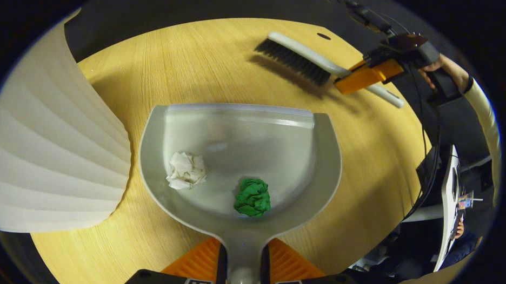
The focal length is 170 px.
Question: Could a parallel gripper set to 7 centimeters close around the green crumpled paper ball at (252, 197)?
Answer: Yep.

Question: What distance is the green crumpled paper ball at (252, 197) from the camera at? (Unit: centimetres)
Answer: About 15.1 centimeters.

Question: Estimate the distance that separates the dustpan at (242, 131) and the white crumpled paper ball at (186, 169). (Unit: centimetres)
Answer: I'd say 6.8 centimeters.

